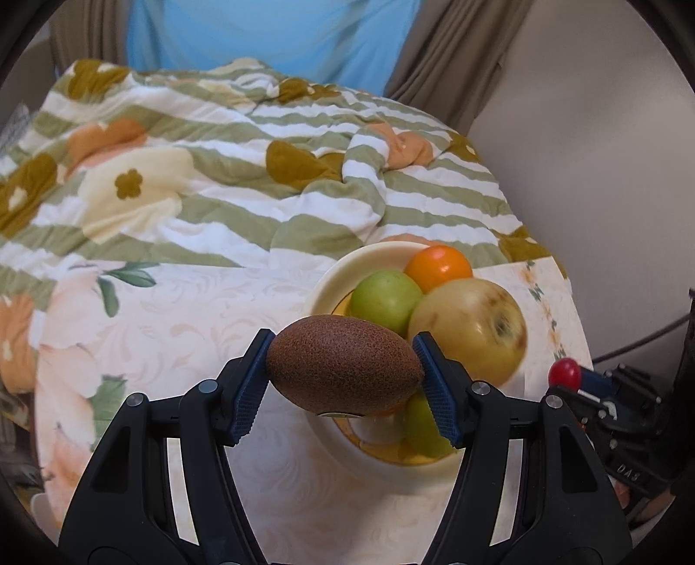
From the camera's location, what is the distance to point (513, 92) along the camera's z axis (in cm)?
81.5

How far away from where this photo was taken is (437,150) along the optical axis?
798 millimetres

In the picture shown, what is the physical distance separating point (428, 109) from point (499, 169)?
0.49m

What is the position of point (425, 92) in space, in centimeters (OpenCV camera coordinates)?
(38.2, -83.5, 105.7)

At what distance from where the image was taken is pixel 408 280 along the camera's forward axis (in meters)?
0.18

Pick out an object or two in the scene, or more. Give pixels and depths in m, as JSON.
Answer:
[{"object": "brown kiwi", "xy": [345, 364], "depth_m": 0.085}, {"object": "cream fruit bowl", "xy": [335, 274], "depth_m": 0.189}]

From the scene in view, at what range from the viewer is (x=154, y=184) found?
16.16 inches

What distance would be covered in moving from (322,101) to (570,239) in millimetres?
959

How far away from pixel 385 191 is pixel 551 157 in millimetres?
709

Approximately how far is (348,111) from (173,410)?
876mm

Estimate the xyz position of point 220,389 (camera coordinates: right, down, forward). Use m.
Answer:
(-0.040, 0.039, 0.072)

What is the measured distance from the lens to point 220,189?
0.48 m

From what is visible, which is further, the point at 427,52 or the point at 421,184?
the point at 427,52

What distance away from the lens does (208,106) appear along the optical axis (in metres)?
0.54

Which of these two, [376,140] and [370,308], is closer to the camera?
[370,308]

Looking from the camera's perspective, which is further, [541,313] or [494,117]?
[494,117]

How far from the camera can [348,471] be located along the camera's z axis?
146 millimetres

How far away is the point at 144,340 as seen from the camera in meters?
0.15
